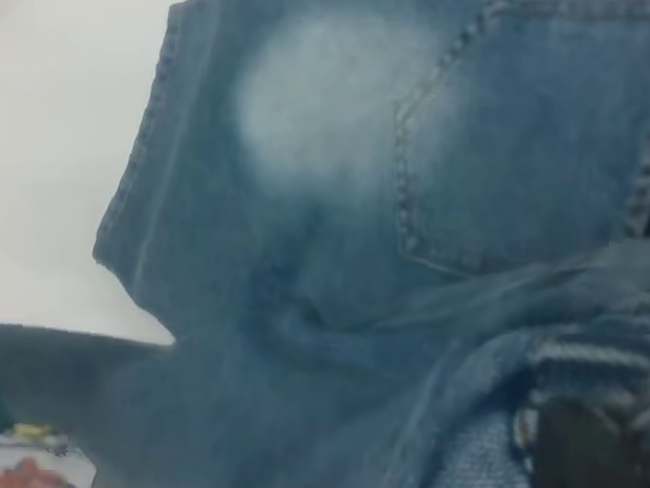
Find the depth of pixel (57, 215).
~64.8 cm.
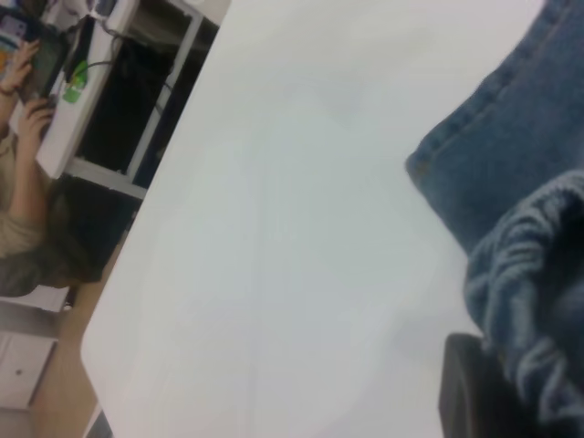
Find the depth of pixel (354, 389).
~34.9 cm.
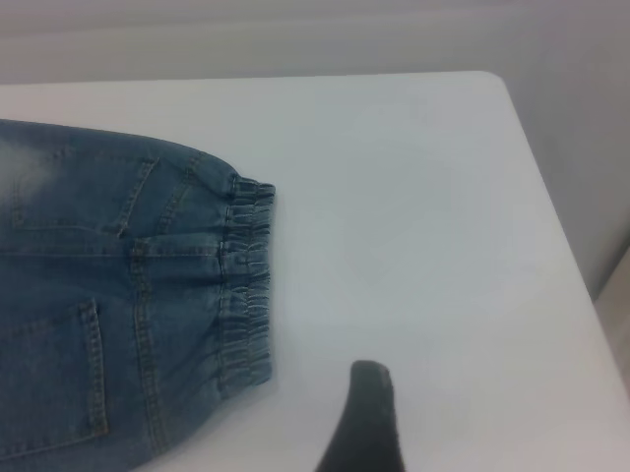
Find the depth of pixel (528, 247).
~56.2 cm.
